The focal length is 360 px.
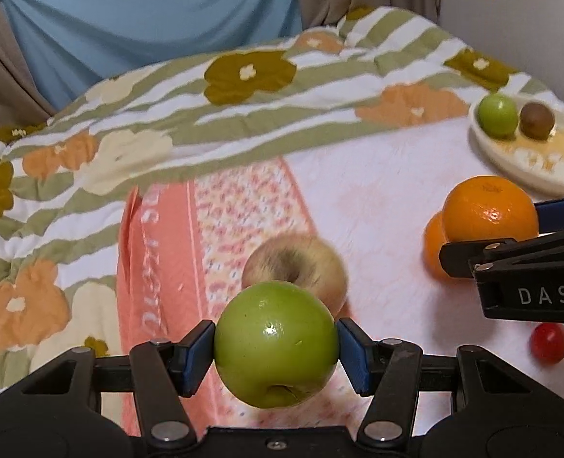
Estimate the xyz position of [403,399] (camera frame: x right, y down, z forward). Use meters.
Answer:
(0.028, 0.038, 0.072)

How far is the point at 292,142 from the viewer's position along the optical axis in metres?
0.74

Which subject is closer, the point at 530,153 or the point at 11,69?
the point at 530,153

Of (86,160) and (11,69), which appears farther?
(11,69)

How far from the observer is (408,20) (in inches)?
40.66

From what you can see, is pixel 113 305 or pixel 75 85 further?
pixel 75 85

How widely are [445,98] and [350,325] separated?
2.682ft

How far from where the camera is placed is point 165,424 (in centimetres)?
6.1

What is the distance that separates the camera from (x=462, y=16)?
1172mm

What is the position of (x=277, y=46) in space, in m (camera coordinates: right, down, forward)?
(-0.014, -0.660, 1.186)

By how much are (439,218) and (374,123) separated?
1.766 feet

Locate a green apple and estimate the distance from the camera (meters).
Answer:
(276, 343), 0.122 meters

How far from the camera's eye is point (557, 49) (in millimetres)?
803

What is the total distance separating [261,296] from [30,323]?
0.61m

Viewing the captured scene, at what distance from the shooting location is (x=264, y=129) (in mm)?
795

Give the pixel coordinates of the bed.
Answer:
[380, 179]

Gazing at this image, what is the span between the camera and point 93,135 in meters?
0.88

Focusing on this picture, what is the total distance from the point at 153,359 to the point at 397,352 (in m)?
0.07

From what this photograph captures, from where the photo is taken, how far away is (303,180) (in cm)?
37.8
